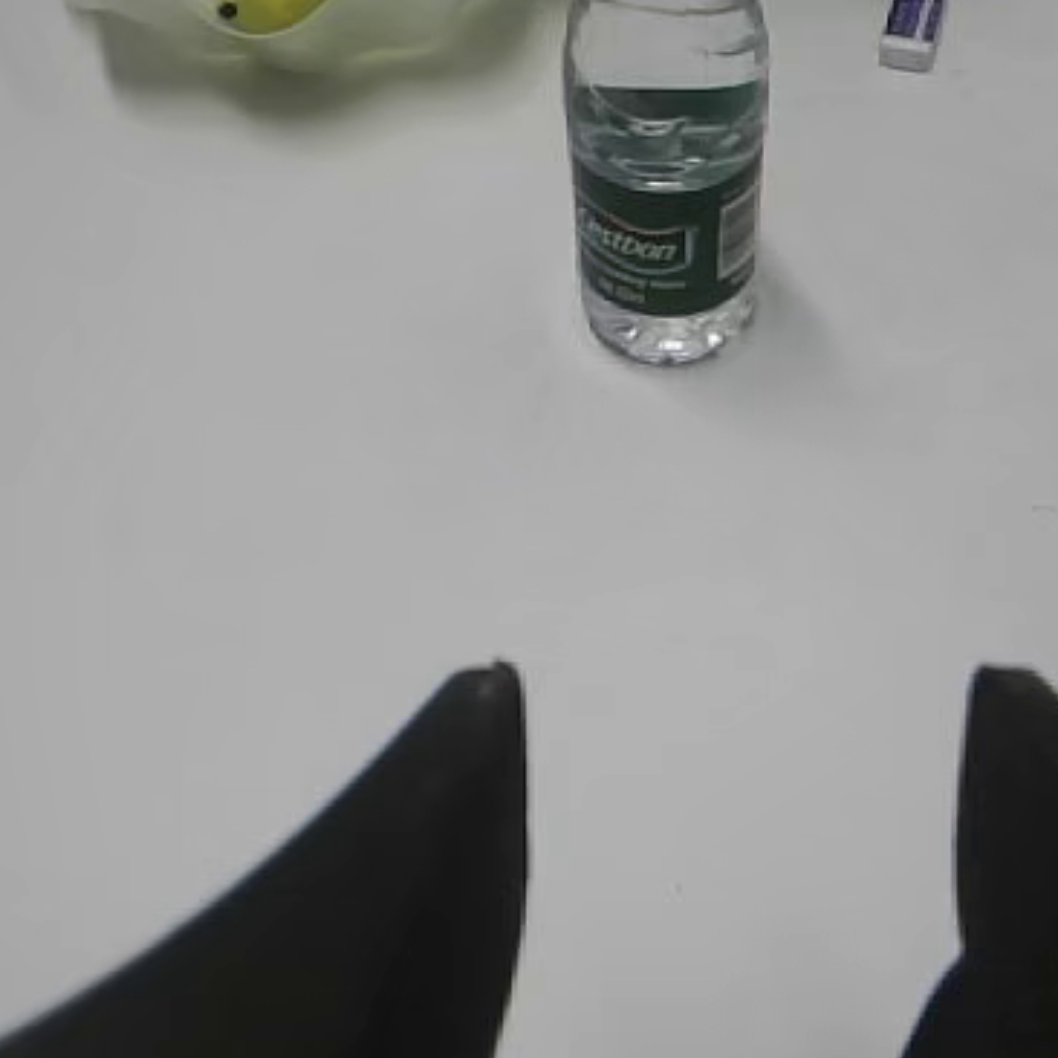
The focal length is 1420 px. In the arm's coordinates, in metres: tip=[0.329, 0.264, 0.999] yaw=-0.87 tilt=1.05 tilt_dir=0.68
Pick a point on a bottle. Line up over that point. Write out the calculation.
Bottle: at (666, 27)
Where the gripper would land: below the picture
Gap right in the picture ~ -0.012 m
Gap up in the picture ~ 0.247 m
Picture right, in the arm's axes = (cos(yaw), sin(yaw)) = (cos(-0.87), sin(-0.87)) = (0.645, -0.764)
Picture up, in the arm's axes = (-sin(yaw), cos(yaw)) = (0.764, 0.645)
Move = gap right * picture right + gap up * picture up = -0.012 * (0.645, -0.764) + 0.247 * (0.764, 0.645) = (0.181, 0.168) m
Goal = tip + move = (0.329, 0.264) + (0.181, 0.168) = (0.510, 0.432) m
Distance to move = sqrt(0.181**2 + 0.168**2) = 0.247 m
Already lined up (within 0.02 m)? 0.247 >= 0.02, so no
